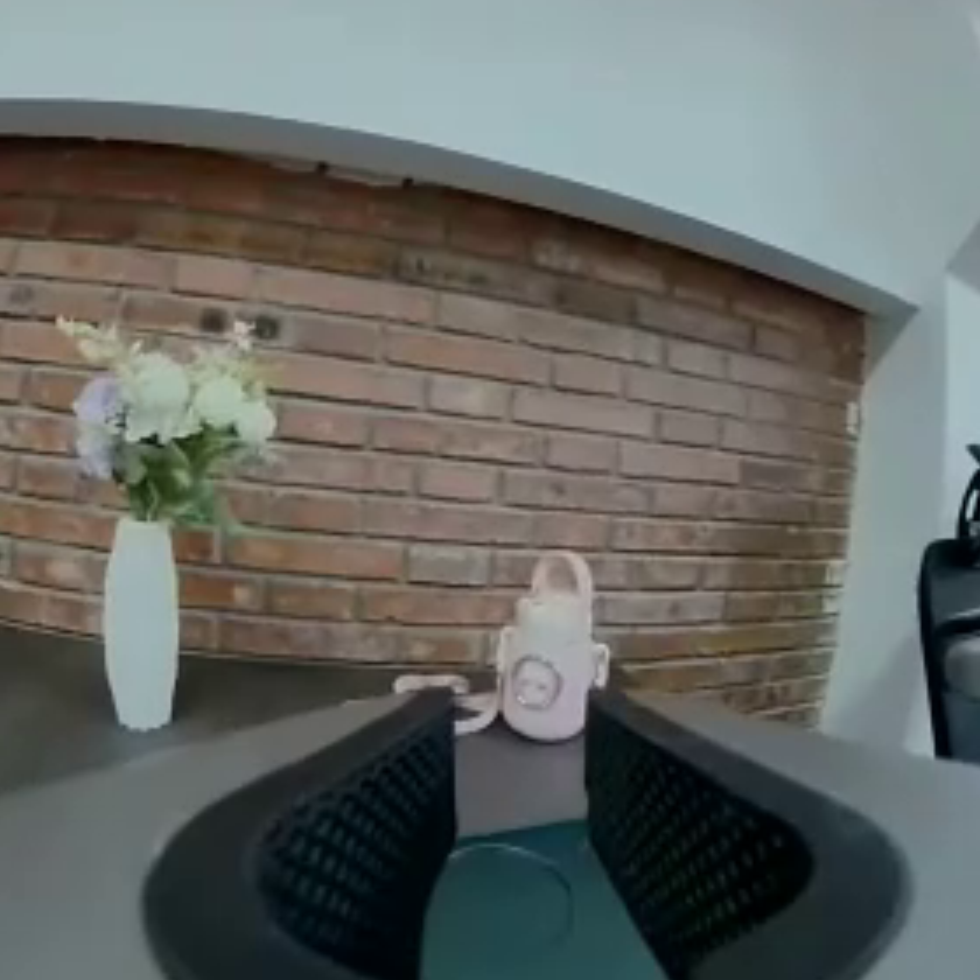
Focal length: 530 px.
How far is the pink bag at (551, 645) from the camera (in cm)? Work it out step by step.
Physical span ≈ 11.4 cm
Opposite edges: (498, 645), (603, 645)
Span in pixels = 603 - 498 = 105 px
Distance = focal length * physical span / span in pixels = 530 * 11.4 / 105 = 57.5 cm
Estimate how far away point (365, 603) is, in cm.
68.3
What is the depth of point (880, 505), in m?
0.889
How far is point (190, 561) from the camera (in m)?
0.618
